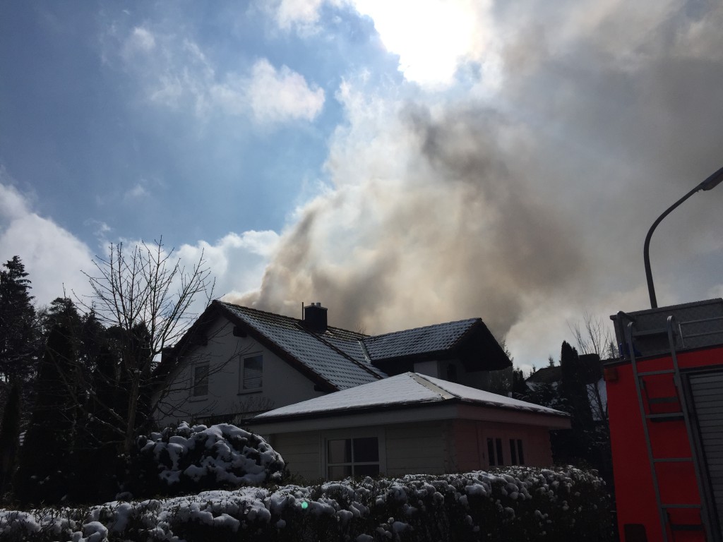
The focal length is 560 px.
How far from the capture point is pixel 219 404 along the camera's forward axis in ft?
70.4

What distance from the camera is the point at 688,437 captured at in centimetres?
514

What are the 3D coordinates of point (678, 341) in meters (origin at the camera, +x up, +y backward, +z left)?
(-0.79, -6.20, -3.53)

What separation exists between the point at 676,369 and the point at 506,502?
3.64m

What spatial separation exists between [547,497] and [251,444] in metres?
5.00

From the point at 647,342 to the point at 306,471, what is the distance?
9677mm

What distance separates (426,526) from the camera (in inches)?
257

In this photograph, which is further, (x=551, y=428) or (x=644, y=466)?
(x=551, y=428)

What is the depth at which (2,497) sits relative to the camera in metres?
17.9

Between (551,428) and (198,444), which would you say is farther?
(551,428)

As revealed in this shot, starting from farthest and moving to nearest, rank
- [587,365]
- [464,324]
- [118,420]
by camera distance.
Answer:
[587,365]
[464,324]
[118,420]

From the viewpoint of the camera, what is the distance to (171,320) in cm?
1468

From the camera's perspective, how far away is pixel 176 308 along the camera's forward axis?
15.0 metres

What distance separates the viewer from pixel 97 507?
4.46 m

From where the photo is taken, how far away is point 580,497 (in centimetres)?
1070

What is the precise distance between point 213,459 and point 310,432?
5424 mm

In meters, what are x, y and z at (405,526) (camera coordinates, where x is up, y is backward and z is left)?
(-2.77, -6.04, -0.48)

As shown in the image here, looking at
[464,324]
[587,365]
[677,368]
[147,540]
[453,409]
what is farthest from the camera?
[587,365]

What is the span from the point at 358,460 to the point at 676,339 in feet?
30.9

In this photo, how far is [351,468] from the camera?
1348 centimetres

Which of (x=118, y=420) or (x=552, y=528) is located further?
(x=118, y=420)

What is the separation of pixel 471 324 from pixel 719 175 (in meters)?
13.8

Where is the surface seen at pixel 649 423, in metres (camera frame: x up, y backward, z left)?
(-1.51, -5.54, -2.86)
